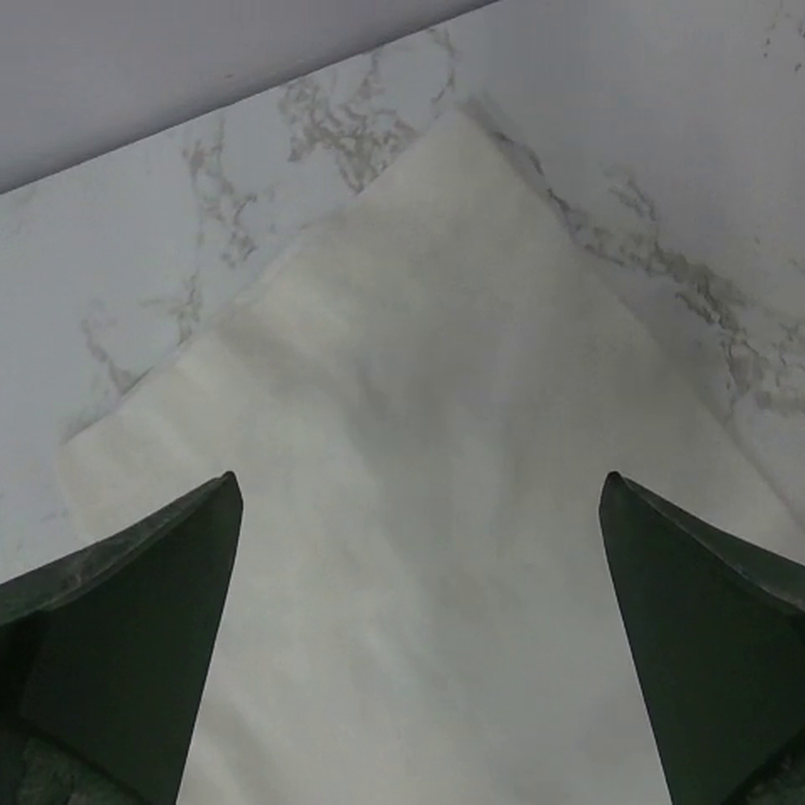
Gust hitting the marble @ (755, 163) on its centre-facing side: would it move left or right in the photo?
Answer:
right
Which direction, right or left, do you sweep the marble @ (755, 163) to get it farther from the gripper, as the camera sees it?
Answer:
right
